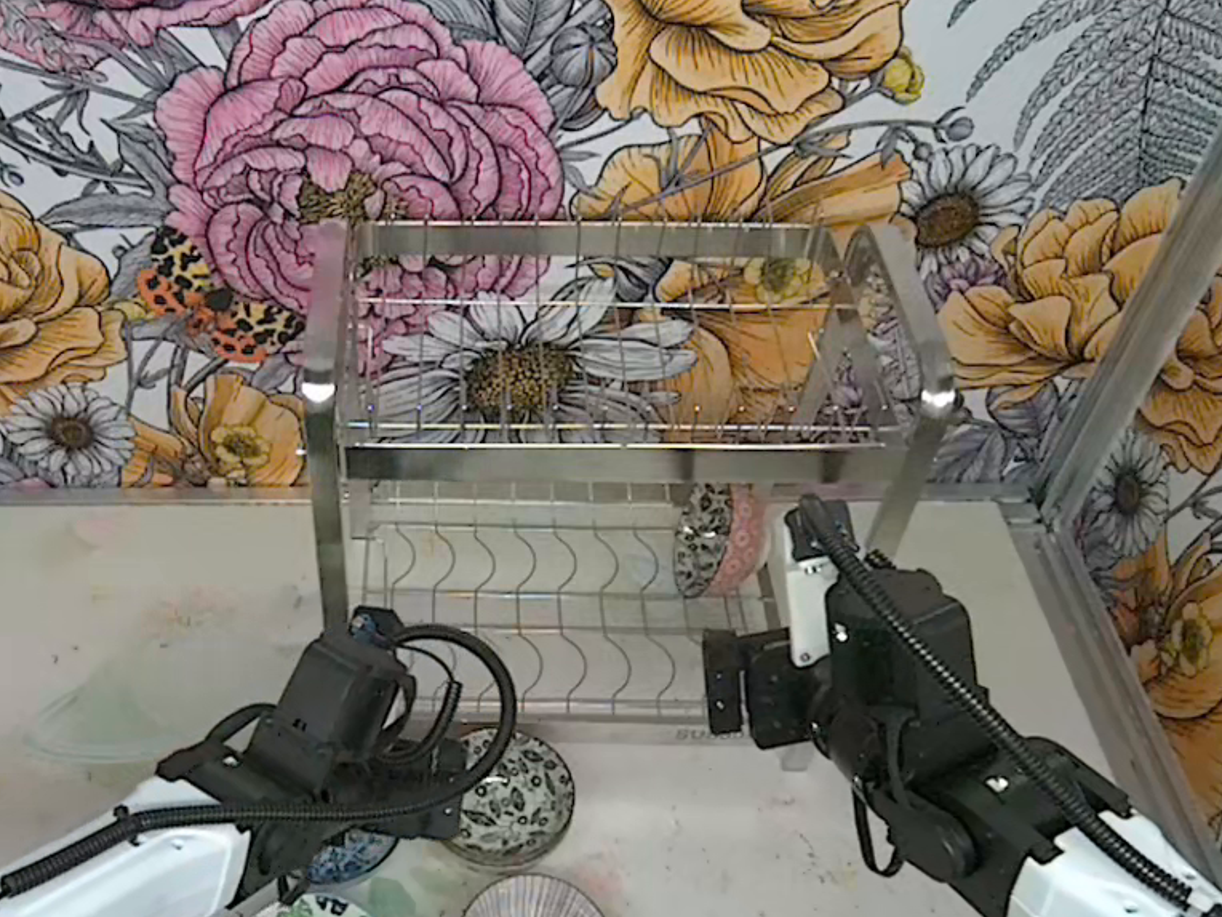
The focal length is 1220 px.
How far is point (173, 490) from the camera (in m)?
1.264
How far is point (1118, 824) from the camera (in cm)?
54.5
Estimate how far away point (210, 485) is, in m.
1.263
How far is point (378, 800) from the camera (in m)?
0.786
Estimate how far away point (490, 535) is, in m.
1.150
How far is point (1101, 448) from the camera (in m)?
1.208
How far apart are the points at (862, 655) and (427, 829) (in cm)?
32.5
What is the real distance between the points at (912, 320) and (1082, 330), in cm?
48.5
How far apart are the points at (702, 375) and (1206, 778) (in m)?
0.562
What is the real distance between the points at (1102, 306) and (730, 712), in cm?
65.2
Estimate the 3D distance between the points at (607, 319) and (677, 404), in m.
0.130
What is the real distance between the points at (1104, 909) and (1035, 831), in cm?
4.3
